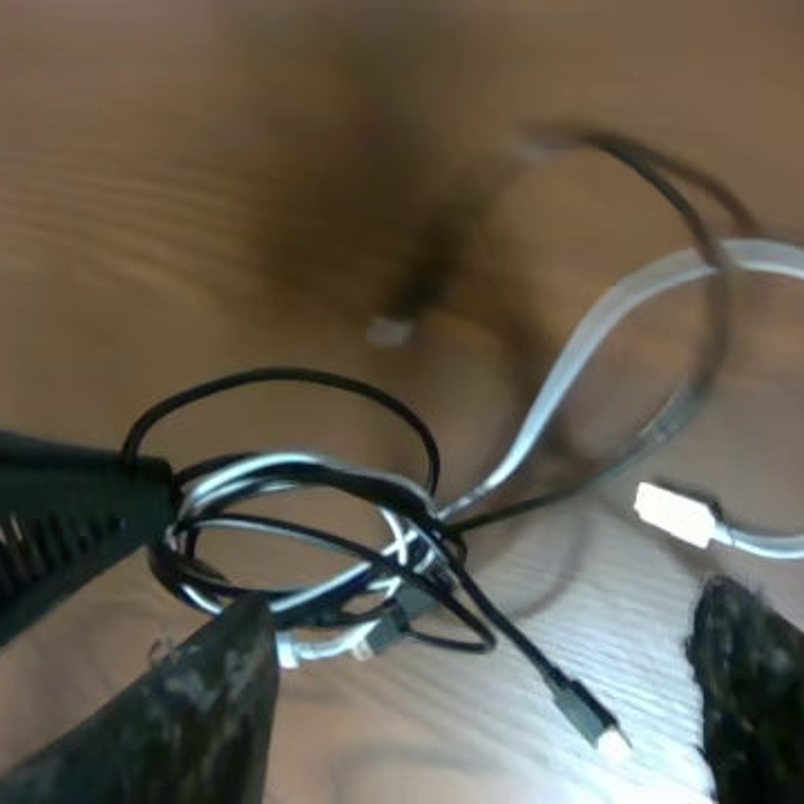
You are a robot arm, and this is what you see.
> If the gripper were to line up with the small white connector near [680, 514], would it shift left or right? Return JSON.
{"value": "right"}
> Still short of the small white connector near [680, 514] after the jaws advance 330 millimetres straight ahead? Return JSON.
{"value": false}
